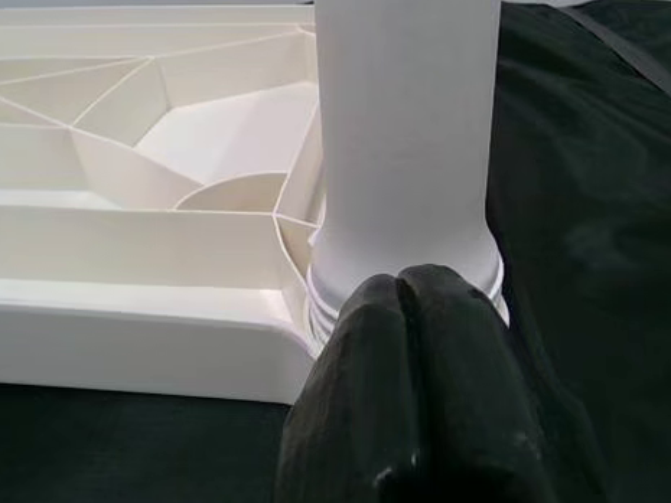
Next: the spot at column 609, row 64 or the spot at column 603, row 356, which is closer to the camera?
The spot at column 603, row 356
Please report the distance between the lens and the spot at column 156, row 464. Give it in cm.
16 centimeters
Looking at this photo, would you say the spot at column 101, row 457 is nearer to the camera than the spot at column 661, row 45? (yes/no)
Yes
